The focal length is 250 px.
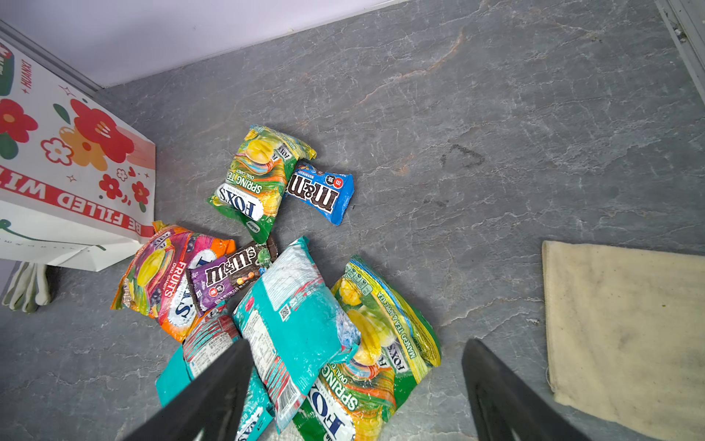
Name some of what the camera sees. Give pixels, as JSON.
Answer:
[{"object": "beige glove", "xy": [29, 285]}]

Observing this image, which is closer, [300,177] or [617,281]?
[617,281]

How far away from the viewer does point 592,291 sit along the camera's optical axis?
0.224m

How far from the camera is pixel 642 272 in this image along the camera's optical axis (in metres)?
0.218

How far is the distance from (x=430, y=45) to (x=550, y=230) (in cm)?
29.5

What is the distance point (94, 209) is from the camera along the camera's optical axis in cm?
33.7

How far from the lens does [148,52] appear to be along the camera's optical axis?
57.3 cm

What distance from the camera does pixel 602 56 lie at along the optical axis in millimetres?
298

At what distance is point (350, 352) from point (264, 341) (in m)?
0.097

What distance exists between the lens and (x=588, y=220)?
9.77 inches

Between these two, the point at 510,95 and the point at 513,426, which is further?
the point at 510,95

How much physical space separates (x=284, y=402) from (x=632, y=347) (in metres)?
0.303

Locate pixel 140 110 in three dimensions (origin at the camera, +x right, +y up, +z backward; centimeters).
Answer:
(-48.7, 21.4, -55.7)

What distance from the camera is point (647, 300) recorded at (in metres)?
0.212

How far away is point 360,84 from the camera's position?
1.286 ft

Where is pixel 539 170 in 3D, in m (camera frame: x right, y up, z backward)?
(0.204, 0.043, -0.276)

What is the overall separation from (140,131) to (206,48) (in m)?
0.221

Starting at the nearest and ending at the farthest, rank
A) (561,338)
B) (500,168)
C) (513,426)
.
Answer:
(513,426)
(561,338)
(500,168)
